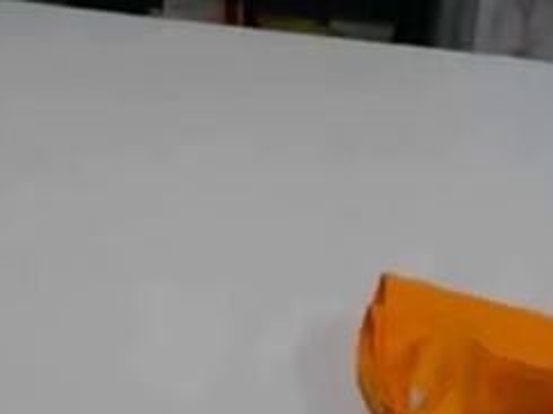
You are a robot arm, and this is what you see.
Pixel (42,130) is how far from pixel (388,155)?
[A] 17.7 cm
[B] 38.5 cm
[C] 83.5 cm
A
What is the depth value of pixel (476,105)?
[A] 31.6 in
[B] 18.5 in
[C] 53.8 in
B
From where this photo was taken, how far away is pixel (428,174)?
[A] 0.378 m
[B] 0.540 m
A
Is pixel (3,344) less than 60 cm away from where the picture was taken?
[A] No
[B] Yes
B
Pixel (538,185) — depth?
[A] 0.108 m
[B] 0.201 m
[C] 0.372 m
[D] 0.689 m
C
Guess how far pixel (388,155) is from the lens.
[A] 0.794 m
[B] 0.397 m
B
